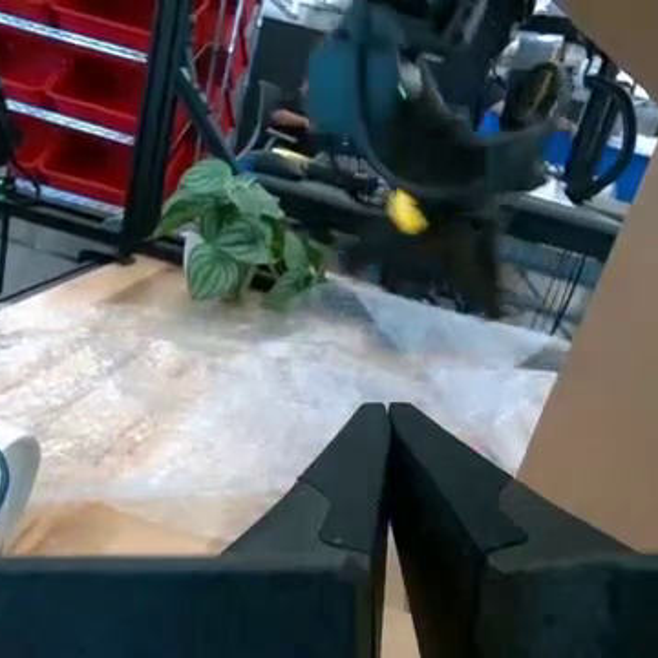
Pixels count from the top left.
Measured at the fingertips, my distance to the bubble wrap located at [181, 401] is forty centimetres.
